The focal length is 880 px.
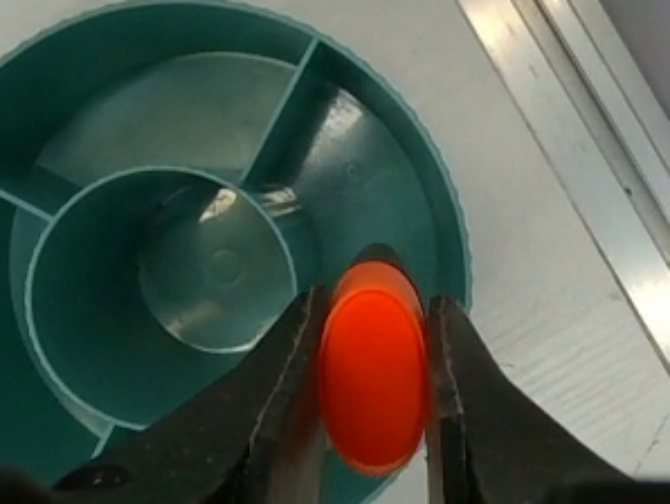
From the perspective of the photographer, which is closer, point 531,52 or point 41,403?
point 41,403

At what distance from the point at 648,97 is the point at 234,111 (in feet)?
0.551

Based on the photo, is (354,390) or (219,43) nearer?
(354,390)

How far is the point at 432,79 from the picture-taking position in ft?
1.054

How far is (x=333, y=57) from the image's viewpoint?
0.238 m

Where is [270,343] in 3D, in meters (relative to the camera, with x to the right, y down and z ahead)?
(-0.008, 0.012, 0.120)

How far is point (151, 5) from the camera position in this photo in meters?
0.228

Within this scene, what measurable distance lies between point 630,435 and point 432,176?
0.478 ft

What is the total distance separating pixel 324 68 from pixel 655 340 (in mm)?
173

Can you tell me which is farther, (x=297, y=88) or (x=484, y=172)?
(x=484, y=172)

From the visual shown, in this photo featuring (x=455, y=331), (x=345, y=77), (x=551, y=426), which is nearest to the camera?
(x=551, y=426)

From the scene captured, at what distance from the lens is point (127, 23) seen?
0.241 meters

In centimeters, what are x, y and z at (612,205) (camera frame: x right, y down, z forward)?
(10.8, -1.8, 33.3)

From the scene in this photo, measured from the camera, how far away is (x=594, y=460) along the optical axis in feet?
0.268

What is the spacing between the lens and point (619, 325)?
1.065ft

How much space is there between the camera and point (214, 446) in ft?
0.281

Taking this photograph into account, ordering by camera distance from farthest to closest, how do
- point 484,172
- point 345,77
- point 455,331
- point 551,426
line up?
point 484,172 > point 345,77 > point 455,331 > point 551,426

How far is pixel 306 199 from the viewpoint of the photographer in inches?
11.69

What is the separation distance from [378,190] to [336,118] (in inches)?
1.09

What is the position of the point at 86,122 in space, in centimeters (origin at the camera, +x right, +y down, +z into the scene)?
(-8.1, -4.3, 29.6)

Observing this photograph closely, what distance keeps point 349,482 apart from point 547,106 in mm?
167

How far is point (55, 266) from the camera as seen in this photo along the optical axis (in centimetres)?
21.7

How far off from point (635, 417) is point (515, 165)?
105 mm
